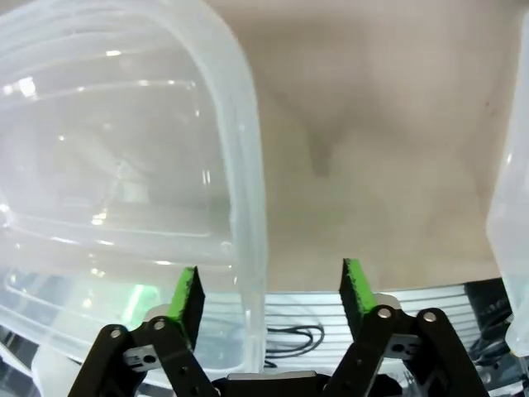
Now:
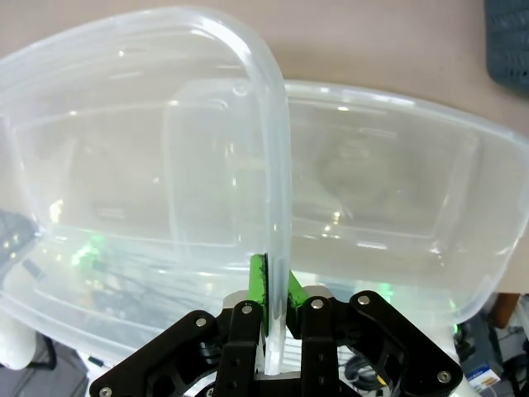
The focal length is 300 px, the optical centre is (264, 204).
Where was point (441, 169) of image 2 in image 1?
out of view
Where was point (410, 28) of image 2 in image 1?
out of view
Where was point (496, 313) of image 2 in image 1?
out of view
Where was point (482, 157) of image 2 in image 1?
out of view
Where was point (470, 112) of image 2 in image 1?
out of view
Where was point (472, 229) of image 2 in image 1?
out of view
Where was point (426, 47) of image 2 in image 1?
out of view
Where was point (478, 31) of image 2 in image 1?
out of view
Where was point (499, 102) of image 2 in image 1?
out of view
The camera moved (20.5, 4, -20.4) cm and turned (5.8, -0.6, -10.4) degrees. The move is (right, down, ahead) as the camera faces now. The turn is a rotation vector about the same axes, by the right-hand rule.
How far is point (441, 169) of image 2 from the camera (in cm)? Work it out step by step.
Same point in image 1: out of view, so can't triangulate
Estimated depth ~ 29.0 cm
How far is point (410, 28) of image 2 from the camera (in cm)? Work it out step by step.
Same point in image 1: out of view, so can't triangulate
Estimated depth ~ 23.4 cm
